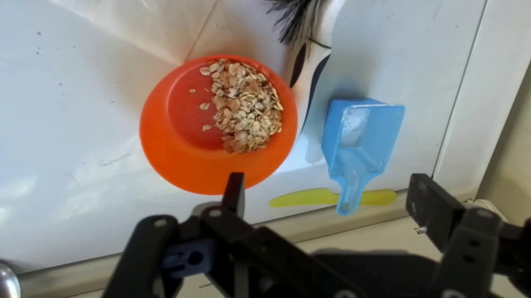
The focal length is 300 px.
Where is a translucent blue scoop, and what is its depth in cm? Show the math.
Location: (364, 120)
Opposite edges: (321, 148), (387, 163)
Size in the image = sqrt((387 - 321)^2 + (163 - 148)^2) = 68 px
Actual size ≈ 6.5 cm
Distance = focal length * actual size / size in the image = 300 * 6.5 / 68 = 28.7 cm
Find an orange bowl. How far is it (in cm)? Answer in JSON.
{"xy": [188, 158], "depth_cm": 27.2}
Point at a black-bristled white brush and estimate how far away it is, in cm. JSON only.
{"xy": [308, 15], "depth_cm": 23.5}
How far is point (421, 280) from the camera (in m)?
0.084
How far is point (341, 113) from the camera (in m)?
0.262
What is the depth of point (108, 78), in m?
0.237
